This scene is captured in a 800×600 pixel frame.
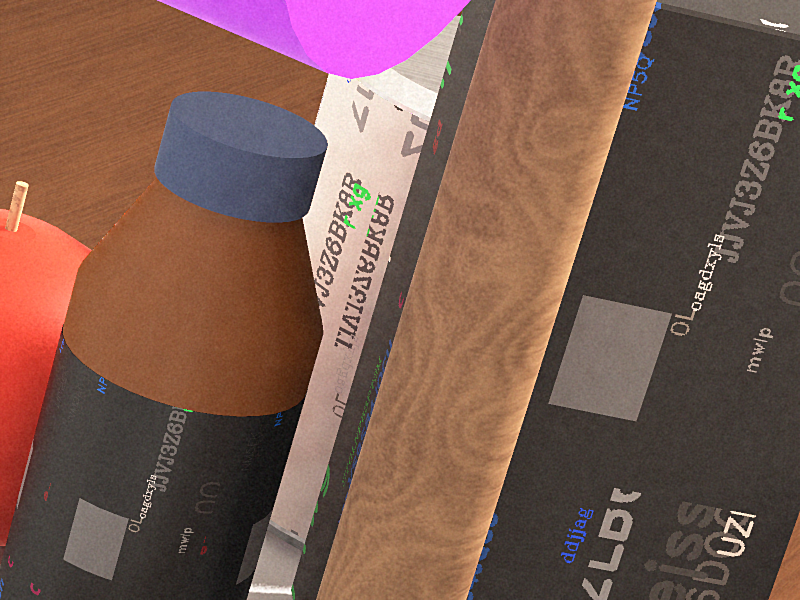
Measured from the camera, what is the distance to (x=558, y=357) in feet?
1.99

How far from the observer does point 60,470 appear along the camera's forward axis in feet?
2.08

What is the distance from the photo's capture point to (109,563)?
63.4 centimetres

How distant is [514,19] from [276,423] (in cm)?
12.6

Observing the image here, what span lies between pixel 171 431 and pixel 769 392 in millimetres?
110

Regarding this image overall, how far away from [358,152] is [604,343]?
0.408 ft

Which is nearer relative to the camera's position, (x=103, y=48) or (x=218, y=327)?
(x=218, y=327)

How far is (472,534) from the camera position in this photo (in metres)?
0.57

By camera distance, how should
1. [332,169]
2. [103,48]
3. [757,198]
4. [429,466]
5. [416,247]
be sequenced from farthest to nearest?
[103,48] > [332,169] > [416,247] > [757,198] > [429,466]

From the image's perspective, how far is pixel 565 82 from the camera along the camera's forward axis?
535 mm

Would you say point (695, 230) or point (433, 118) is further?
point (433, 118)

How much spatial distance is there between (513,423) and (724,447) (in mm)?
70

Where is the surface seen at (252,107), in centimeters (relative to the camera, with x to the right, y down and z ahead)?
(-2.8, -3.6, 63.6)

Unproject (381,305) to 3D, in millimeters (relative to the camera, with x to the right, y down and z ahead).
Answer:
(-4, 1, 695)

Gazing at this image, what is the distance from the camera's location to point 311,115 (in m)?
3.57

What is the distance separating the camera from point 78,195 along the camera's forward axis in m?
3.17

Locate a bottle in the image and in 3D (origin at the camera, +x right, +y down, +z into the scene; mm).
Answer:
(178, 371), at (-41, 13, 620)

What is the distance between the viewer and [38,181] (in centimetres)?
317.9
